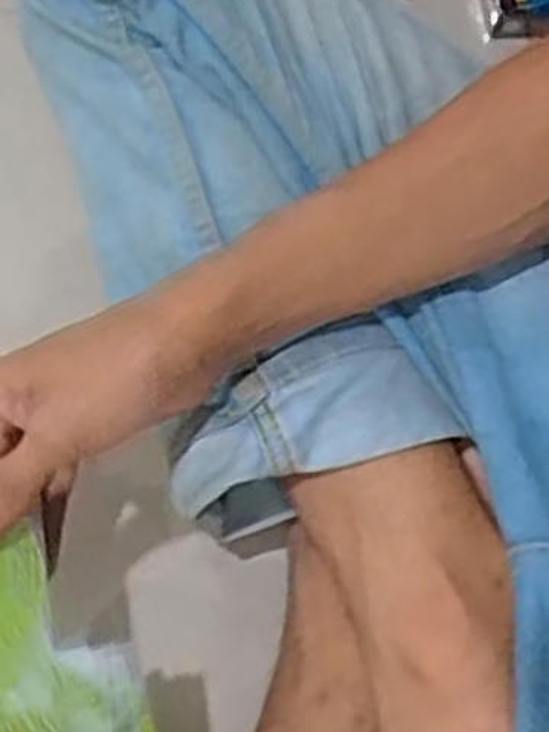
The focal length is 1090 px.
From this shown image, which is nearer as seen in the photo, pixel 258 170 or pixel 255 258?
pixel 255 258

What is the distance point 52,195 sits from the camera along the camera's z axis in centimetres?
60.0

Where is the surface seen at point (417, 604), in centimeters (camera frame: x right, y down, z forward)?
(5.3, 9.0, 43.4)

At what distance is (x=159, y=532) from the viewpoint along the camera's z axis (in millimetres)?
526

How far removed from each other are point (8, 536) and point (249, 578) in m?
0.143

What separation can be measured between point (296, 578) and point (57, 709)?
5.22 inches

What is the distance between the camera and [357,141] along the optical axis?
0.489 metres

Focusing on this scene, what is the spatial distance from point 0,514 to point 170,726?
0.466 feet

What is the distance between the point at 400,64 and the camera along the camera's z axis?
0.503 meters

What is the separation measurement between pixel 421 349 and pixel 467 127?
0.095 metres

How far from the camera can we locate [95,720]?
41.0cm

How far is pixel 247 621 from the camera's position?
518 millimetres

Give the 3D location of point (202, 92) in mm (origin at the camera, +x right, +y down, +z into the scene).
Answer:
(-33, -125, 486)

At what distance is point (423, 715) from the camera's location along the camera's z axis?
42.6 centimetres

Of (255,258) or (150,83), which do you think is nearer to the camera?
(255,258)

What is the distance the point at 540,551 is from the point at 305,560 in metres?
0.114

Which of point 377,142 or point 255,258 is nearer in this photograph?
point 255,258

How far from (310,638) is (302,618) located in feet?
0.036

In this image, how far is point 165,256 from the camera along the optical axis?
488 mm

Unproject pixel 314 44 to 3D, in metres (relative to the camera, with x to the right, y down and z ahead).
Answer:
(0.019, -0.149, 0.497)

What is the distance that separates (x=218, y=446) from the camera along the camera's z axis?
1.489 ft
